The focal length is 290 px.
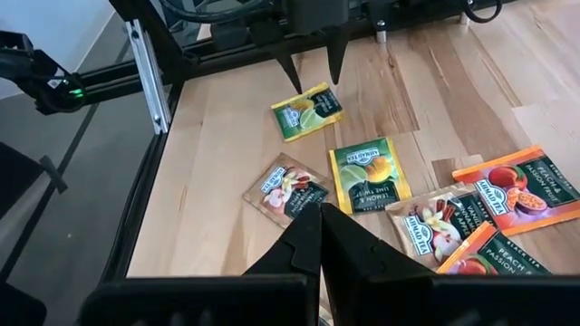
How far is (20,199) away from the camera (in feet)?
5.540

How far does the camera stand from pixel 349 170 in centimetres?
29.3

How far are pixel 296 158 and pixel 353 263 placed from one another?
0.262m

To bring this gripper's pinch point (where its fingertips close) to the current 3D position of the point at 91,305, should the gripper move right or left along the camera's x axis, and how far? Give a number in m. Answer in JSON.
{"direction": "left", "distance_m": 0.035}

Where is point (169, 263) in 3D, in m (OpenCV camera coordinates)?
(-0.126, 0.101, 0.291)

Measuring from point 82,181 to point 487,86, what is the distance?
1971 mm

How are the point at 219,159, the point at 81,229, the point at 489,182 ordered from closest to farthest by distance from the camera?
the point at 489,182
the point at 219,159
the point at 81,229

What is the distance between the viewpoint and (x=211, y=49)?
462mm

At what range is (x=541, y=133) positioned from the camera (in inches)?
10.50

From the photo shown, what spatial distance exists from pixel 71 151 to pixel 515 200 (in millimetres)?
2274

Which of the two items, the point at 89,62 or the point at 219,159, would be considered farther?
the point at 89,62

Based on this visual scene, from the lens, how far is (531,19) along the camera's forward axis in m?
0.349

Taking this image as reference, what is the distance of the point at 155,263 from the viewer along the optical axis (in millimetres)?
295

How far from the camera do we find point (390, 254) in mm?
65

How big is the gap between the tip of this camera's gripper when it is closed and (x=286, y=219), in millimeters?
178

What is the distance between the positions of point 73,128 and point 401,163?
92.68 inches

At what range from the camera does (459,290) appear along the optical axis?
0.034 m

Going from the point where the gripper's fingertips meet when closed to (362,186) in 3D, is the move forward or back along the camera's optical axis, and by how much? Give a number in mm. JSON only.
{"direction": "forward", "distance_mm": 171}

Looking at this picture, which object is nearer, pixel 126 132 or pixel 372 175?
pixel 372 175

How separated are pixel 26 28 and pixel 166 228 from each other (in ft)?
8.964

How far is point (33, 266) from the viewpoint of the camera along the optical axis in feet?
4.584

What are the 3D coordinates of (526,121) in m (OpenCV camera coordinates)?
(0.221, -0.040, 0.277)

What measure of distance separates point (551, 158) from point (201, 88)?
0.427m

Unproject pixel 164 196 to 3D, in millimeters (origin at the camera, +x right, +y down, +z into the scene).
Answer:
(-153, 40, 342)

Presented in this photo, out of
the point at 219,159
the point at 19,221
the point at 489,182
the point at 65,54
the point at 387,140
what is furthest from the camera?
the point at 65,54

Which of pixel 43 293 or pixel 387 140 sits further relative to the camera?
pixel 43 293

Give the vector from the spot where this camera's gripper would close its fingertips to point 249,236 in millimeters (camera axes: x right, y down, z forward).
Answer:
(-55, 53, 175)
